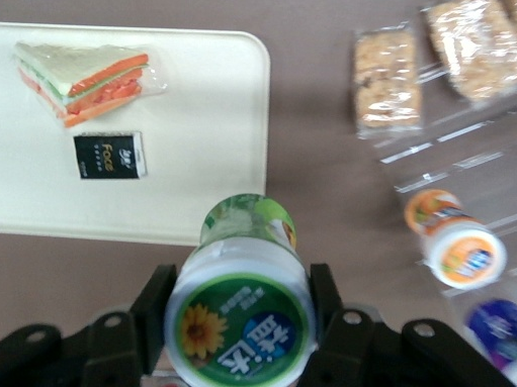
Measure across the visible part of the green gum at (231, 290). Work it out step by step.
Actual size ≈ 4.6 cm
Endpoints: (173, 290), (309, 290)
Size in pixels = 309 − 173 = 136 px
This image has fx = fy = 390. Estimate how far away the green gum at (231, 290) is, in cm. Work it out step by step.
Distance from the camera = focal length × actual size ÷ size in pixels = 390 × 4.6 ÷ 136 = 13.2 cm
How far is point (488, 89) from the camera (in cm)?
38.7
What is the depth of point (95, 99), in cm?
39.2
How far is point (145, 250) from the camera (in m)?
0.521
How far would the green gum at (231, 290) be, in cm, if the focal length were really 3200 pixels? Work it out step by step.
Distance from the camera = focal length × actual size ÷ size in pixels = 3200 × 4.6 ÷ 136 = 108.2 cm
